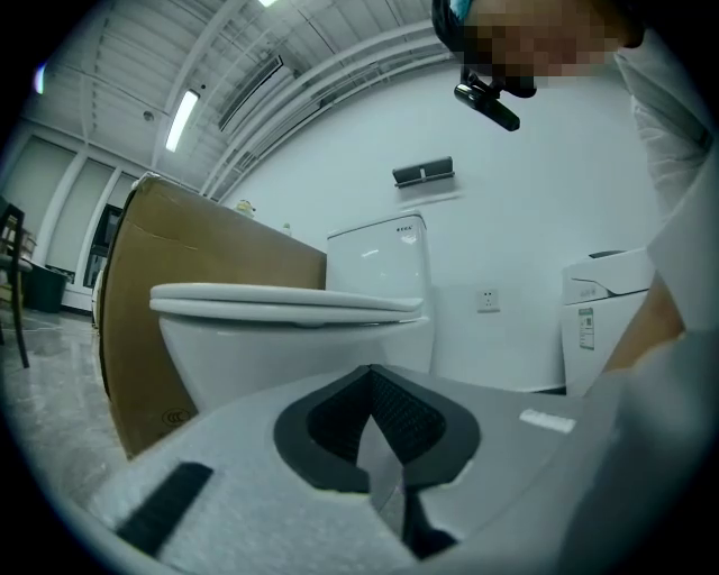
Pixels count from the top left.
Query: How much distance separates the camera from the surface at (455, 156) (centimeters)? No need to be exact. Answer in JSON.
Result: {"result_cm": 71}
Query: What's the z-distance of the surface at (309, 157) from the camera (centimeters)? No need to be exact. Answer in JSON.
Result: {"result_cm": 134}
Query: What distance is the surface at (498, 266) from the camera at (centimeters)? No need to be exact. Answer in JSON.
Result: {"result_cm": 57}
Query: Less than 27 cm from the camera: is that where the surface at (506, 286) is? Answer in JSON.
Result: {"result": false}
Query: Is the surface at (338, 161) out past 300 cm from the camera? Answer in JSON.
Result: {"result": false}
